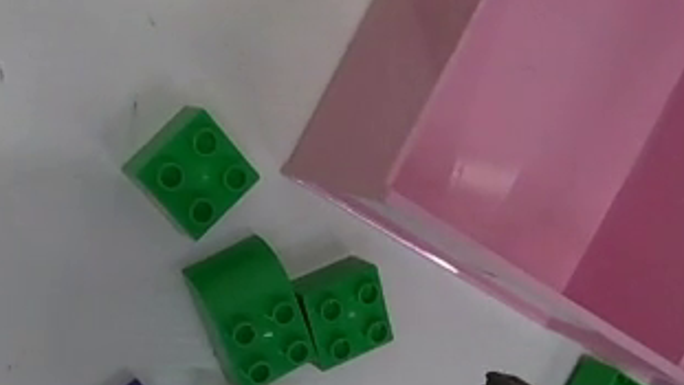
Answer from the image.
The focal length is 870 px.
- Estimate the width of the green brick at 192,172: is it above 5.3 cm? True or false?
- false
- Must the green brick at 192,172 go left or right to be in the horizontal centre of the picture?
- right
